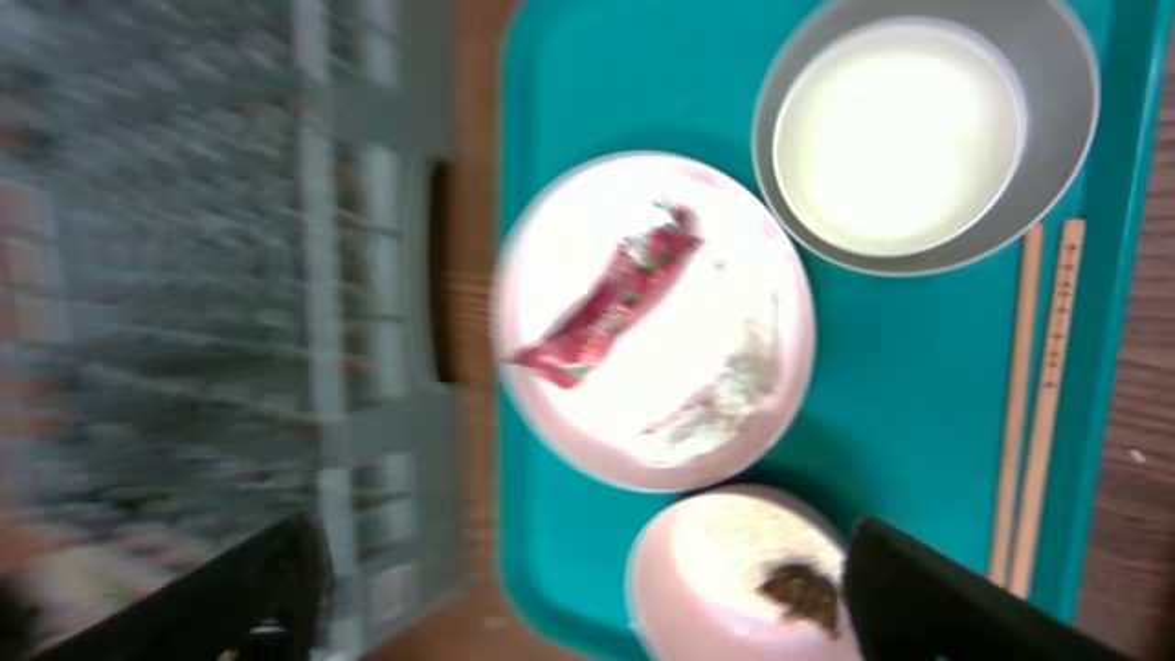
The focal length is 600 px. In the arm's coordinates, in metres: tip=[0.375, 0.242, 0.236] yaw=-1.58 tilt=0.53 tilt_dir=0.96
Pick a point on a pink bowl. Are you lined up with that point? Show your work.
Pink bowl: pixel (643, 168)
Spot straight below the gripper: (784, 341)
Offset right in the image ≈ -0.076 m
Offset up in the image ≈ 0.088 m
Image right, in the arm's axes = (cos(yaw), sin(yaw)) = (cos(-1.58), sin(-1.58)) = (-0.009, -1.000)
Image up, in the arm's axes = (-sin(yaw), cos(yaw)) = (1.000, -0.009)
Move = offset right * image right + offset up * image up = -0.076 * (-0.009, -1.000) + 0.088 * (1.000, -0.009) = (0.089, 0.075) m
Goal = tip + move = (0.375, 0.242) + (0.089, 0.075) = (0.464, 0.317) m
Distance to move = sqrt(0.089^2 + 0.075^2) = 0.116 m
Lined up (within 0.02 m)? 0.116 >= 0.02, so no
